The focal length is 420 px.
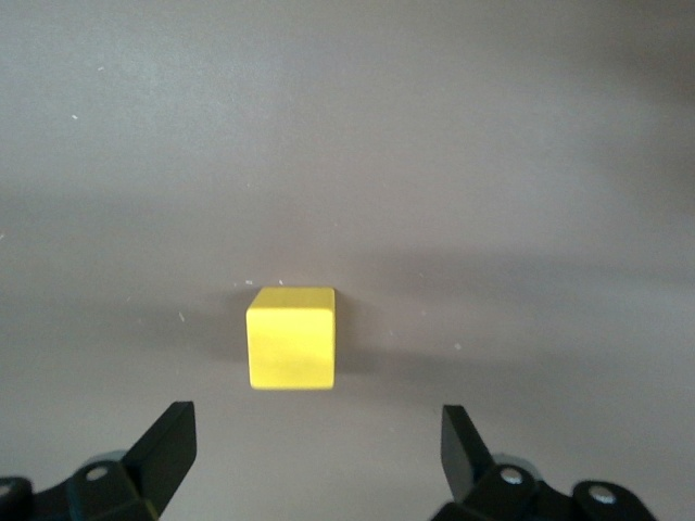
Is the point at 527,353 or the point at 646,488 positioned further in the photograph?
the point at 646,488

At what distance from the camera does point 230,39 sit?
0.253 m

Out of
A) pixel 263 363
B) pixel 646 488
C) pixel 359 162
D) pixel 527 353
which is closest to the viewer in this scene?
pixel 263 363

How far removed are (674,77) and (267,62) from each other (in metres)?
0.250

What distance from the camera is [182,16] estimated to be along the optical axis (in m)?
0.250

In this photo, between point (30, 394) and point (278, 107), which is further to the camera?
point (30, 394)

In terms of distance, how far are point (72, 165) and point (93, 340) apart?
4.76 inches

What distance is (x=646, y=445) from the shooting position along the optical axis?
0.312m

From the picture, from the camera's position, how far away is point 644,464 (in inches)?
12.41

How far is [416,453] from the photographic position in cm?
31.4

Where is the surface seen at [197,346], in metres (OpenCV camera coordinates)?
(-0.108, 0.060, 0.296)

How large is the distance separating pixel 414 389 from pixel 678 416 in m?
0.196

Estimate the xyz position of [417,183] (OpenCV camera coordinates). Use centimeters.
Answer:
(4.3, -5.0, 27.1)

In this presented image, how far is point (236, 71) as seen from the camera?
257mm

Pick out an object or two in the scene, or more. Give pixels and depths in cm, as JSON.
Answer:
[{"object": "block", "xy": [292, 338], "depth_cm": 24.4}]

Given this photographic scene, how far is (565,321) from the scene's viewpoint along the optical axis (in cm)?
29.1

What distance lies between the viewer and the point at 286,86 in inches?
10.18

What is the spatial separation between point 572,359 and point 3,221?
1.318 ft
